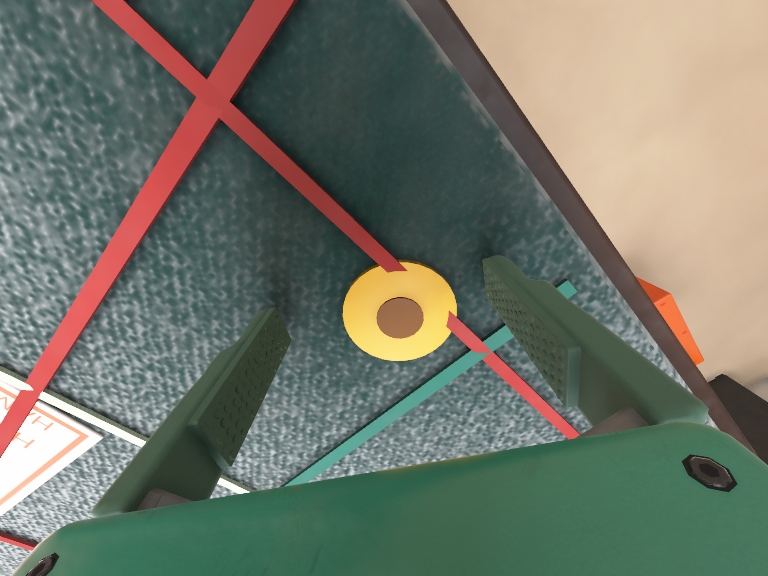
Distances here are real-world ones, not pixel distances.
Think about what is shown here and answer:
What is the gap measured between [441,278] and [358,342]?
0.061m

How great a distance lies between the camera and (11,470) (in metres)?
0.218

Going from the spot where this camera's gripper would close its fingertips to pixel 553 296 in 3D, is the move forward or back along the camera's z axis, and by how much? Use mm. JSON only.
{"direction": "back", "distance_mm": 51}

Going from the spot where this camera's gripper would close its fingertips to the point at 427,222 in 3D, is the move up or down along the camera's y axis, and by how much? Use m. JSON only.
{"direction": "up", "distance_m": 0.040}

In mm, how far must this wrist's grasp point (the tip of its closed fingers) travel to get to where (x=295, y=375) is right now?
83

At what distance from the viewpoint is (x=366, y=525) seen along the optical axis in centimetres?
3.8

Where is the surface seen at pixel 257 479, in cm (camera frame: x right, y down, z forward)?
(-10.2, 15.4, 23.0)

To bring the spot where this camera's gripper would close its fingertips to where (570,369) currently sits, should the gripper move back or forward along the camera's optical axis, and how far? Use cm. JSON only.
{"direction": "back", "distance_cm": 7.0}

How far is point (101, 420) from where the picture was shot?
0.636ft

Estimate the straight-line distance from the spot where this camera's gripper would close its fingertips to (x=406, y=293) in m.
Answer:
0.016

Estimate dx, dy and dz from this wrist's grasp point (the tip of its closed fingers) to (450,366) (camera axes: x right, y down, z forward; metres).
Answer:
(0.043, 0.041, 0.030)

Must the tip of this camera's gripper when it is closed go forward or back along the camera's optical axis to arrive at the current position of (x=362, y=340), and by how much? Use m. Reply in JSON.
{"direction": "forward", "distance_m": 0.021}

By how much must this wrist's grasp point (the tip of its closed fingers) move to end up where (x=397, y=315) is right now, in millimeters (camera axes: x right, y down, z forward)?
(9, 8, 11)

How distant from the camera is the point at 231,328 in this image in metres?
0.168

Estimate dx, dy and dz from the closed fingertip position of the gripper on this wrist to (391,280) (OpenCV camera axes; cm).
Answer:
(0.6, -1.1, 0.4)

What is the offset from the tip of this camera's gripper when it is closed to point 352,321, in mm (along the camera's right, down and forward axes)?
(-16, 11, 15)

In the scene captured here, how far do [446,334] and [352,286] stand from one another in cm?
6.1

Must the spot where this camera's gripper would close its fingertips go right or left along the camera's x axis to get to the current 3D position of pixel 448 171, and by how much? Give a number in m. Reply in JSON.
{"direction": "right", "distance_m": 0.032}

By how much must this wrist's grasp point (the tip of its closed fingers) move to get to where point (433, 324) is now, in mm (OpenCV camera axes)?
(30, 13, 16)

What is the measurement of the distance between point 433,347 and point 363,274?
6.2cm
